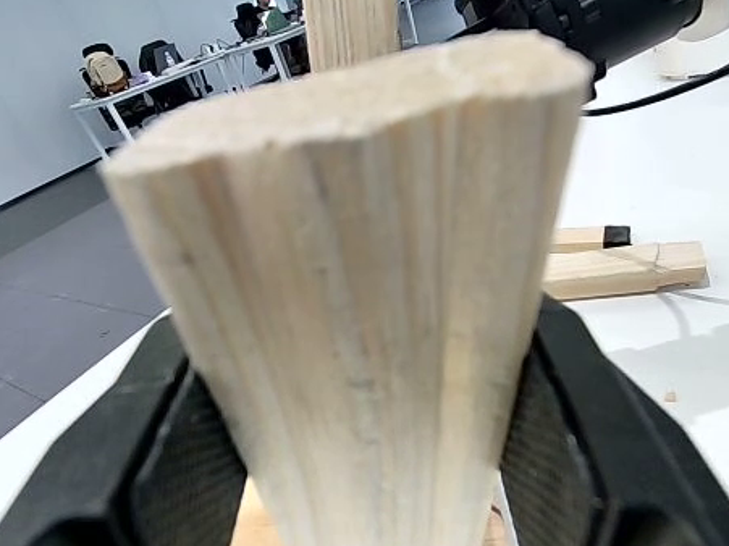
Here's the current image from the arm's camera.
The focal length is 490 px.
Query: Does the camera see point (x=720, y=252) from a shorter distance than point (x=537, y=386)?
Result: No
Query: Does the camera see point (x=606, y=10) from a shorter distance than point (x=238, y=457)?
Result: No
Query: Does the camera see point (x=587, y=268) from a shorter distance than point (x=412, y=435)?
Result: No
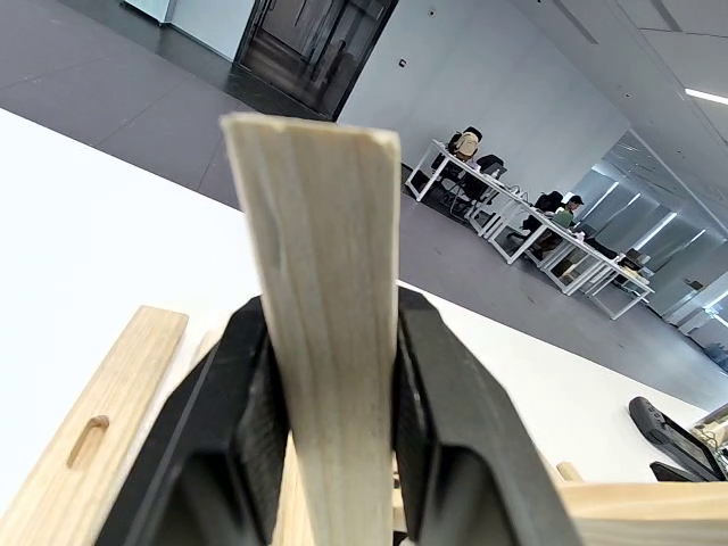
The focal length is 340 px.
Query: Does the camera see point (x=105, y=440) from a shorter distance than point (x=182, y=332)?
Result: Yes
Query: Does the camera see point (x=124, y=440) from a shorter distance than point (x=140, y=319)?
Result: Yes
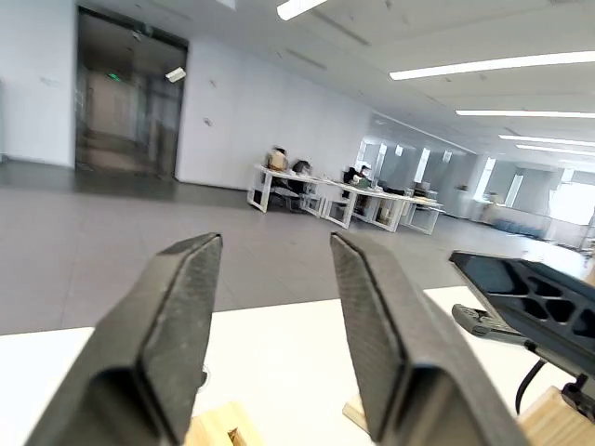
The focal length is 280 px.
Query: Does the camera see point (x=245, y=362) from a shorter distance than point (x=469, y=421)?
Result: No
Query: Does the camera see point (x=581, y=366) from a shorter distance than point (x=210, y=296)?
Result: No
